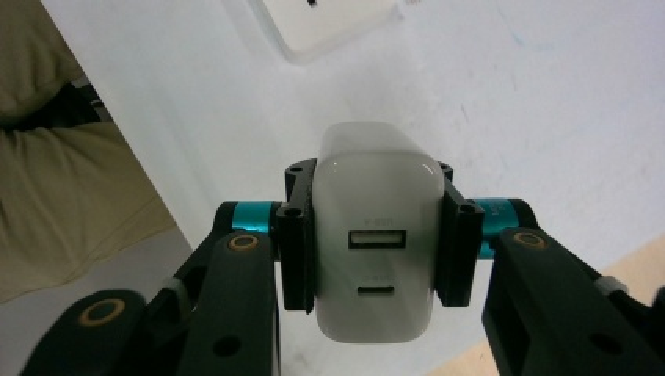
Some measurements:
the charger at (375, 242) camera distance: 89 millimeters
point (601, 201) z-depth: 292 millimeters
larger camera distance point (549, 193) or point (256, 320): point (549, 193)
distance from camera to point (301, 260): 84 millimeters
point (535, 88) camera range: 277 millimeters
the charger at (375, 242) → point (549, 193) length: 262 millimeters
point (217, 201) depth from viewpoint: 257 millimeters
